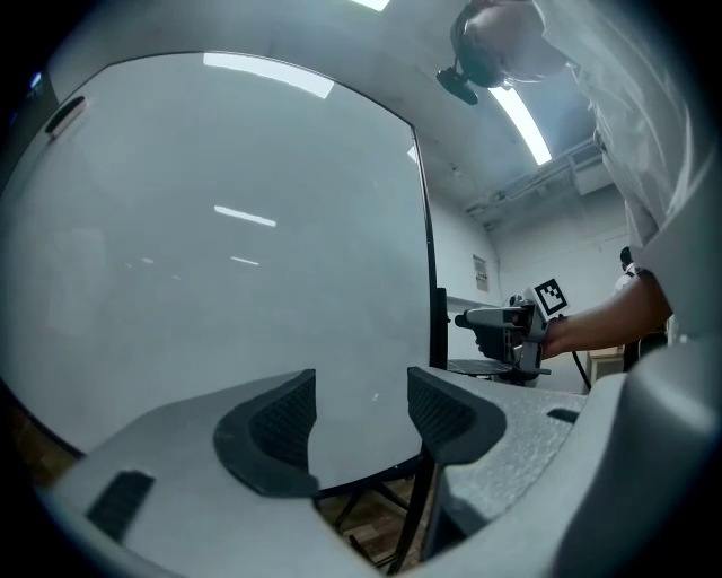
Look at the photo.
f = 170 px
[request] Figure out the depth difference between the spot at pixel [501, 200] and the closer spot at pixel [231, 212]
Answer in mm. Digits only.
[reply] 1928
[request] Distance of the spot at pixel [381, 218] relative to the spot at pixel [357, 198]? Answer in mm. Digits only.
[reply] 53
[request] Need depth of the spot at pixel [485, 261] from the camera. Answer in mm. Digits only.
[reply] 2628
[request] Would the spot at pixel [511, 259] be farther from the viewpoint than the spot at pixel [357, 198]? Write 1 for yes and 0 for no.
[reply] 1
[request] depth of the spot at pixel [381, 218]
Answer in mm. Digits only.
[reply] 277
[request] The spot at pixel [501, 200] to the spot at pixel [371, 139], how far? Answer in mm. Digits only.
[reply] 2991
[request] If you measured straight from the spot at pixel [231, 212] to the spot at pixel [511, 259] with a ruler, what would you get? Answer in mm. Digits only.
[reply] 3812
